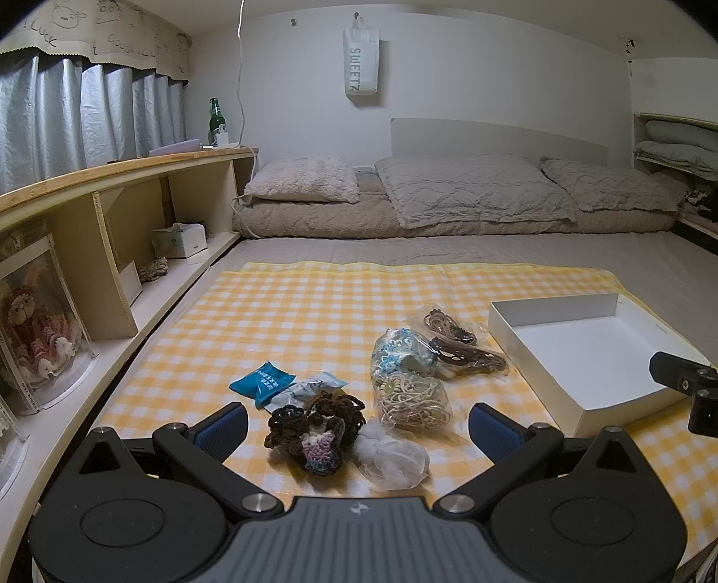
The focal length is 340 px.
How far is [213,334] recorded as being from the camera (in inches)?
20.37

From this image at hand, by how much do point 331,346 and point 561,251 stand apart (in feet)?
2.68

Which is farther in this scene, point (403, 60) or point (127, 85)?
point (403, 60)

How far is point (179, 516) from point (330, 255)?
34.24 inches

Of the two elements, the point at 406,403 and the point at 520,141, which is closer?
the point at 406,403

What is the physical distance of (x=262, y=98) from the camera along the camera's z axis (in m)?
1.12

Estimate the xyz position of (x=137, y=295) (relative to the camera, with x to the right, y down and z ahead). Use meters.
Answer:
(-0.488, -0.071, 0.617)

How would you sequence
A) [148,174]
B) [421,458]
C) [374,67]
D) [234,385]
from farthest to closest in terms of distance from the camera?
[374,67] → [148,174] → [234,385] → [421,458]

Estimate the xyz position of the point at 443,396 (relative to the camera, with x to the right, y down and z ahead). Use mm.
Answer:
(92, 76, 357)

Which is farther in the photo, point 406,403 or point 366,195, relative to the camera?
point 366,195

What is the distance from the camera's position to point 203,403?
1.231ft

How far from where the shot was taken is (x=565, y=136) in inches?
47.72

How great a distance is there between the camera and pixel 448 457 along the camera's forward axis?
31.4cm

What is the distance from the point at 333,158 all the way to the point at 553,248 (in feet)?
2.70

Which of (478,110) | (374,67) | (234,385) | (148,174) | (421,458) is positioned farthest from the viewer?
(478,110)

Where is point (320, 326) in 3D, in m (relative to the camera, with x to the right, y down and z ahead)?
(-0.065, -0.002, 0.558)

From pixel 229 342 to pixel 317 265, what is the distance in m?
0.36

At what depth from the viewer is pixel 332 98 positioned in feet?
3.77

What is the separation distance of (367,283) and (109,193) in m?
0.58

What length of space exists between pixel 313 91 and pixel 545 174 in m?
1.11

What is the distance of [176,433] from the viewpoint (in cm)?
8.6

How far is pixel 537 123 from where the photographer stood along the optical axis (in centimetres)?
119.3

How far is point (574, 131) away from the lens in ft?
3.92
